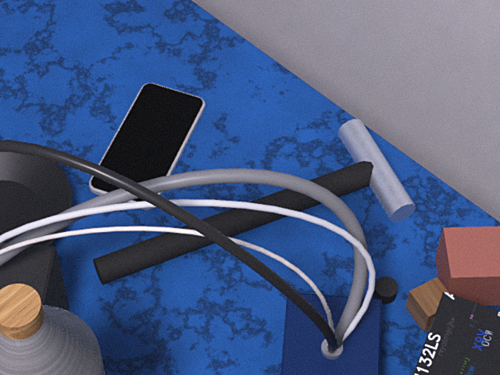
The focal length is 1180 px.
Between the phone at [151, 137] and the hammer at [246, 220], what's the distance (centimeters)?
approximately 14.3 centimetres
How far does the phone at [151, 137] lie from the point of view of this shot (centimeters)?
approximately 115.9 centimetres
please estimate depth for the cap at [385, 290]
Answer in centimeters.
approximately 105.7 centimetres
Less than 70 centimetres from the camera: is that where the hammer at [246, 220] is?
no
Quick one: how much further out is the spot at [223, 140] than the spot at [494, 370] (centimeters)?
approximately 22.1 centimetres
